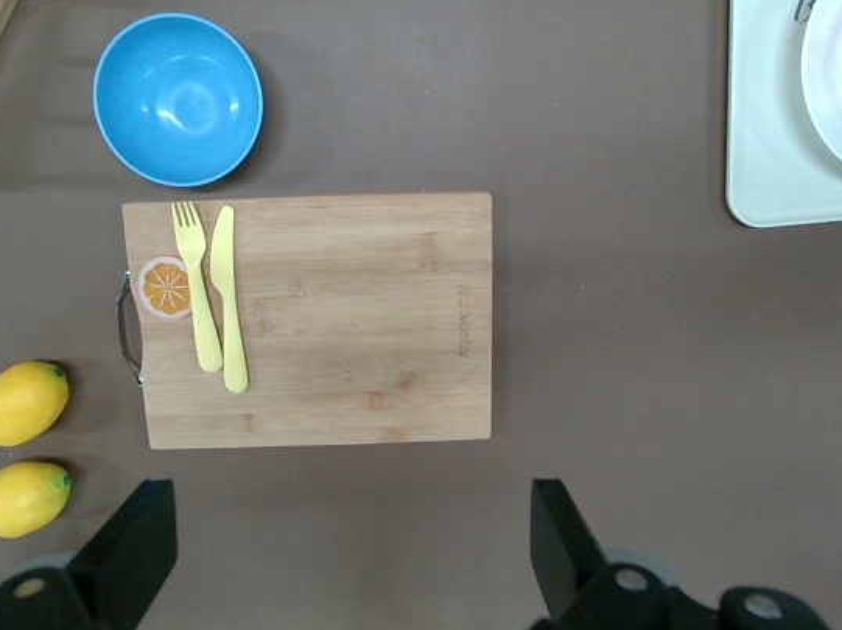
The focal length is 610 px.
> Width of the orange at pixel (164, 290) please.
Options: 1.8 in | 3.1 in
1.8 in
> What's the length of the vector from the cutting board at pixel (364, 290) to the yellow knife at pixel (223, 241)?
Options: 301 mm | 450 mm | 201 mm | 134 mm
134 mm
